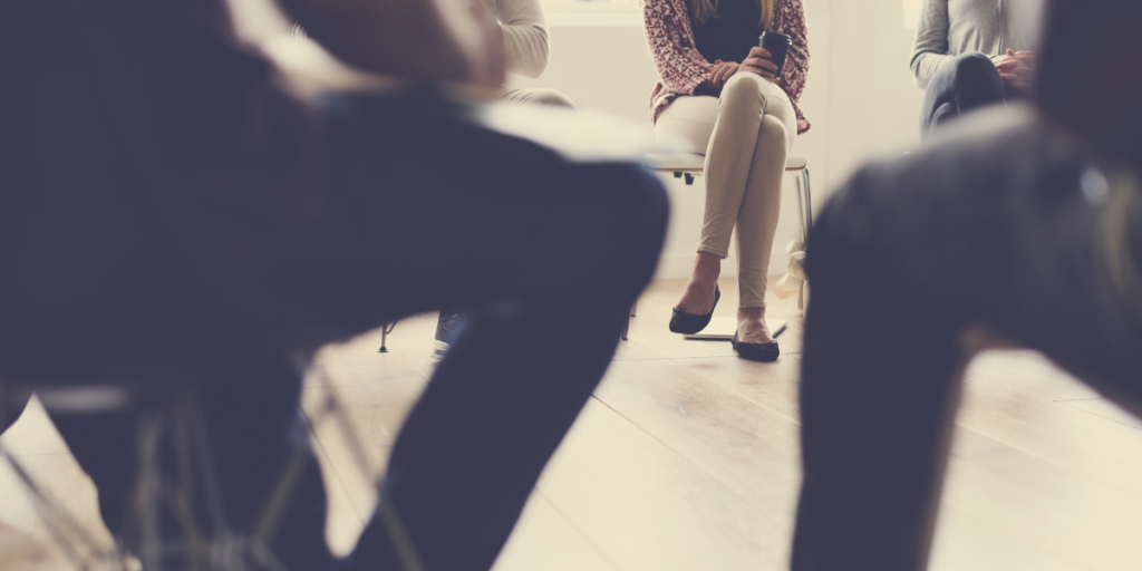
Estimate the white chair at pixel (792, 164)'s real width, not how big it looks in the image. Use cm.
45.2 centimeters

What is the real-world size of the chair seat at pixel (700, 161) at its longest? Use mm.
388 millimeters

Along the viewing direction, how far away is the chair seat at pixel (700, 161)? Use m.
2.737 meters

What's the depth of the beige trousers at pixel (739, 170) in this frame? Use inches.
99.4 inches

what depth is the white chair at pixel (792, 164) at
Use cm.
286.1 centimeters

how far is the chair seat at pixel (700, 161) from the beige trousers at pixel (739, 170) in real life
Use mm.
225 millimeters

